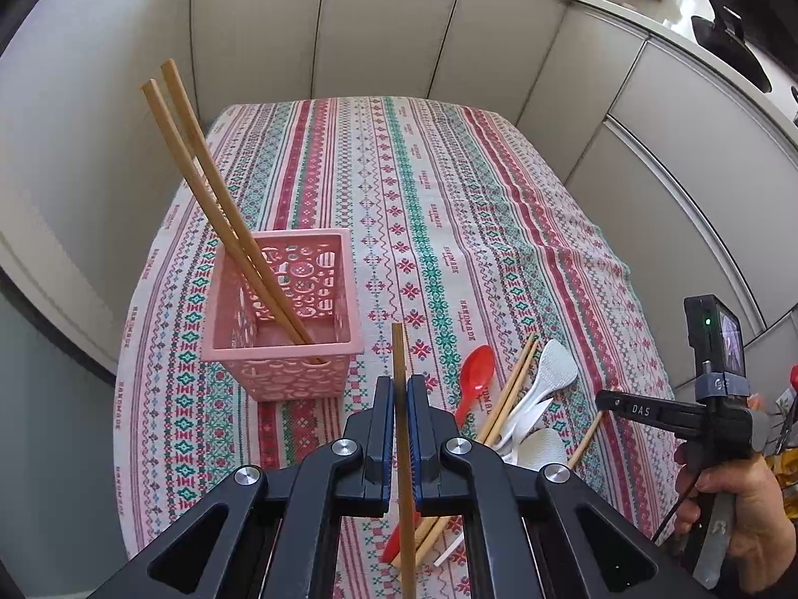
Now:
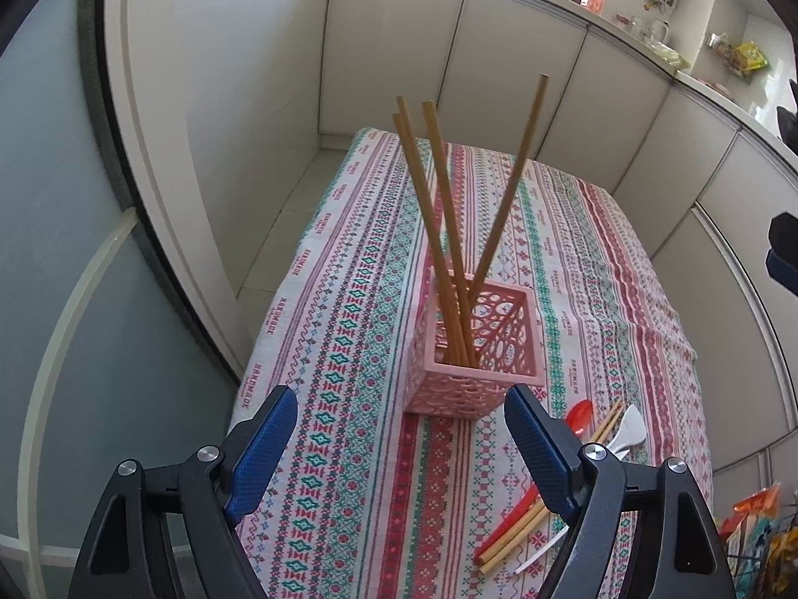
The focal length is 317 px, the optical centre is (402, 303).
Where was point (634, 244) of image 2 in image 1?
[536, 162]
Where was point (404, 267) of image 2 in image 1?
hidden
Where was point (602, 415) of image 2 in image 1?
[512, 359]
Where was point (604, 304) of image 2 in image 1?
[500, 230]
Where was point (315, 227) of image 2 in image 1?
[165, 223]
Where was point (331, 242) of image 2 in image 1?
[178, 234]
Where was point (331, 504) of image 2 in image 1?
hidden
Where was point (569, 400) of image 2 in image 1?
[463, 350]
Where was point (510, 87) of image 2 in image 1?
[388, 32]
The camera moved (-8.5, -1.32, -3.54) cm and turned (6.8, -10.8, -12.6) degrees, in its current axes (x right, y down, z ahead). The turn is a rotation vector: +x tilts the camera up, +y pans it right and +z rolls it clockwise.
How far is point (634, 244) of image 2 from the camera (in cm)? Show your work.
In image 1: (536, 162)
Lens distortion: too large to triangulate
Depth ≈ 50.1 cm
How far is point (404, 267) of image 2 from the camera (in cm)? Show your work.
In image 1: hidden, so can't triangulate
Depth ≈ 35.4 cm
